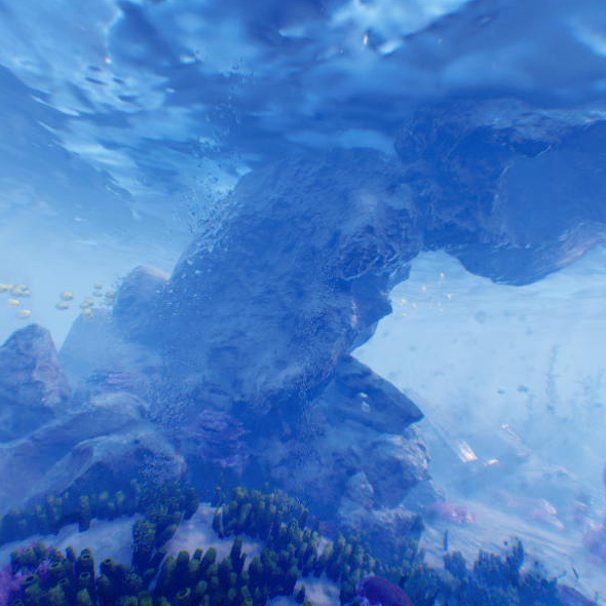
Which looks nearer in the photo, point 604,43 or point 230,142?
point 604,43

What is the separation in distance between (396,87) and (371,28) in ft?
6.03

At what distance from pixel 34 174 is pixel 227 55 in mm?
14733

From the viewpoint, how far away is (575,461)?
76.6ft

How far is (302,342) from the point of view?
1165 cm

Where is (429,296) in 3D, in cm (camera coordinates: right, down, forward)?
(1297, -69, 3366)

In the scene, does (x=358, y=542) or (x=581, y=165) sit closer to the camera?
(x=358, y=542)

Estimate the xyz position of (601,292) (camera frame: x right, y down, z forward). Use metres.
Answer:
(22.40, -0.81, 24.69)

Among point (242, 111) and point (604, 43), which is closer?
point (604, 43)

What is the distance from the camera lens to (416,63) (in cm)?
801

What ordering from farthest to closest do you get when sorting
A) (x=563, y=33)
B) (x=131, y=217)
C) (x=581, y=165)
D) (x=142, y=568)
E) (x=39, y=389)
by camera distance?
(x=131, y=217)
(x=39, y=389)
(x=581, y=165)
(x=563, y=33)
(x=142, y=568)

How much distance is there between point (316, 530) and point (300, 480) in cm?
272

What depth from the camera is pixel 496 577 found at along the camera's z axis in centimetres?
893

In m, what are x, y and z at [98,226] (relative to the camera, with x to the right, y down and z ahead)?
(-15.39, -5.75, 24.61)

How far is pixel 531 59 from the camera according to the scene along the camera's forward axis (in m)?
7.54

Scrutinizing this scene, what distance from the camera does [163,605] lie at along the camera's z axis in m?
3.86

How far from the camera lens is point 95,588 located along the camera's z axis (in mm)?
4351

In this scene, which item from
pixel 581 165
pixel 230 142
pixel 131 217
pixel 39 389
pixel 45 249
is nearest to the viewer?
pixel 581 165

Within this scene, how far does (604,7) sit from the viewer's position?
6.34 metres

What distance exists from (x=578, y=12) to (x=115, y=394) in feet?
49.5

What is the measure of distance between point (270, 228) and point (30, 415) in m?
9.86

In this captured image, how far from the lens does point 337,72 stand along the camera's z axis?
28.1ft

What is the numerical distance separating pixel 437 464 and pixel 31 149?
2630cm
